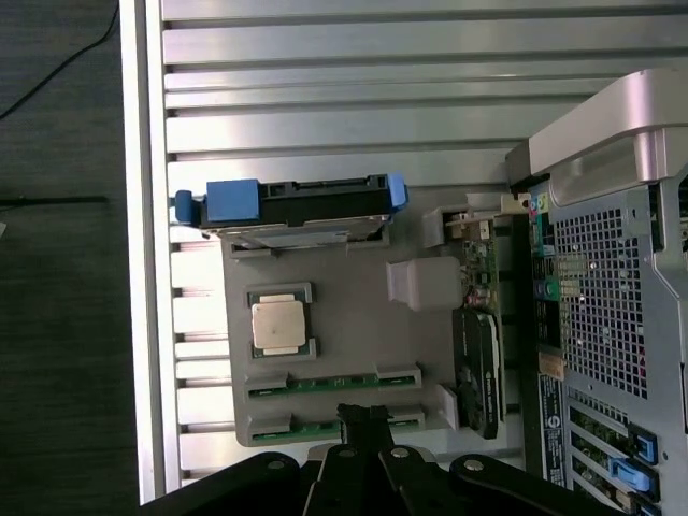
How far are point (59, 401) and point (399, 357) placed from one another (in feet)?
4.006

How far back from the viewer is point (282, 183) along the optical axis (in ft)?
0.724

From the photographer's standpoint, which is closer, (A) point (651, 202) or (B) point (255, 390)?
(A) point (651, 202)

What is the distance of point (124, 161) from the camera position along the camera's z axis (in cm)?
121.4

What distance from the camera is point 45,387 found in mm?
1186

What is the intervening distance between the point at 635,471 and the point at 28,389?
1440 mm

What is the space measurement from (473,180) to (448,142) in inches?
1.60

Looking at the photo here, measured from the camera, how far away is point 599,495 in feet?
1.011

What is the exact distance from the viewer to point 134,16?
37.5 centimetres

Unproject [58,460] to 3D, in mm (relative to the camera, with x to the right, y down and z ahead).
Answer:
(-802, 557, 1179)

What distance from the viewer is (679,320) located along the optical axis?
211 millimetres

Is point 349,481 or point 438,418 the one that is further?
point 438,418

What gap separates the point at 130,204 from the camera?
372 mm

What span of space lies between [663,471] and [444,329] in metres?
0.173

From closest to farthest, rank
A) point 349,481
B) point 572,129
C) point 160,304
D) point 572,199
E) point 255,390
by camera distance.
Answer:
point 349,481
point 572,129
point 572,199
point 255,390
point 160,304

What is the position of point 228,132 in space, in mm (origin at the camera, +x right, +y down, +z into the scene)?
(-102, -116, 376)

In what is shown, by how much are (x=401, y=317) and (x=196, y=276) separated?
183 millimetres

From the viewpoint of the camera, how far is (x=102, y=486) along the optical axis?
1.178 metres

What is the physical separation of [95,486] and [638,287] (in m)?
1.418

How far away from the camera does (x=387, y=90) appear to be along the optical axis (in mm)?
381

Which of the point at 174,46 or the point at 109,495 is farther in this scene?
the point at 109,495

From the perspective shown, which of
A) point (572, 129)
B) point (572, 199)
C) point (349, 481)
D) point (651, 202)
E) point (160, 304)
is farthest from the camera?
point (160, 304)

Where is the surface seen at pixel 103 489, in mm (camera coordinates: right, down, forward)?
(-674, 639, 1178)
